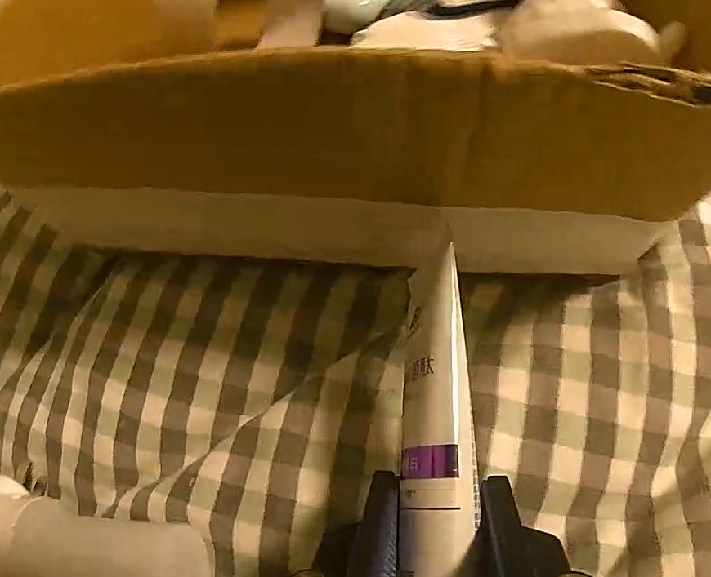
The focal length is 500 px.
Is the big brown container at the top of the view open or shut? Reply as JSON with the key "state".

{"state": "open"}

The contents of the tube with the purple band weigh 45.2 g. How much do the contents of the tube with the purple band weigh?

45.2 g

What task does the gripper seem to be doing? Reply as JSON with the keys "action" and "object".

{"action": "holding or picking up", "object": "white tube with a purple band"}

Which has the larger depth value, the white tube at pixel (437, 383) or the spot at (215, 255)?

The spot at (215, 255)

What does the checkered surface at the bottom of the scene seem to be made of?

It seems to be made of woven fabric.

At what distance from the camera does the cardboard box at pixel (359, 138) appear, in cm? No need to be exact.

Roughly 9 cm

